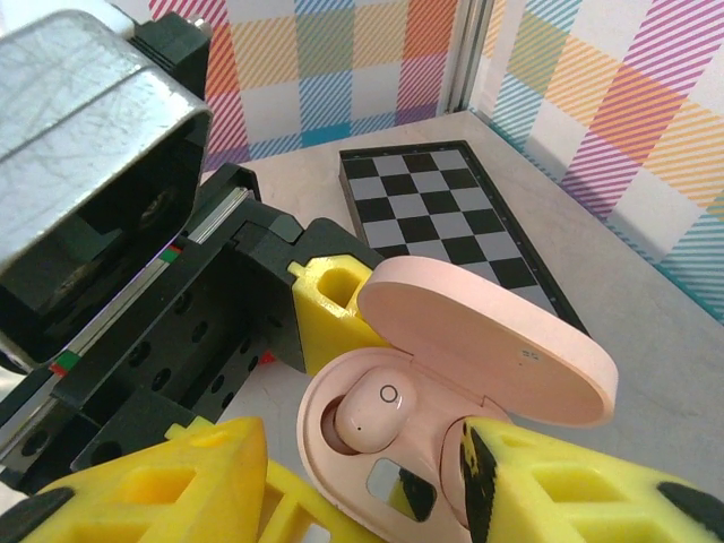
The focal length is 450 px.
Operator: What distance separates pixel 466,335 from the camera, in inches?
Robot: Approximately 3.6 inches.
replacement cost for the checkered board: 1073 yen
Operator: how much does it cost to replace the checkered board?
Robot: replacing it costs 1073 yen.
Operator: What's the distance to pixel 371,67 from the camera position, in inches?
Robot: About 27.0 inches.
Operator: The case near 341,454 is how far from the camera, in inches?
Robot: 3.9 inches, roughly.
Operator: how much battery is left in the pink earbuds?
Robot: i can't tell the battery level from this photo.
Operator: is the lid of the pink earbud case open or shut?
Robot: it's open
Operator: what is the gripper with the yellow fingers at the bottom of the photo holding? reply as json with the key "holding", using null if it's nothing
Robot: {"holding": null}
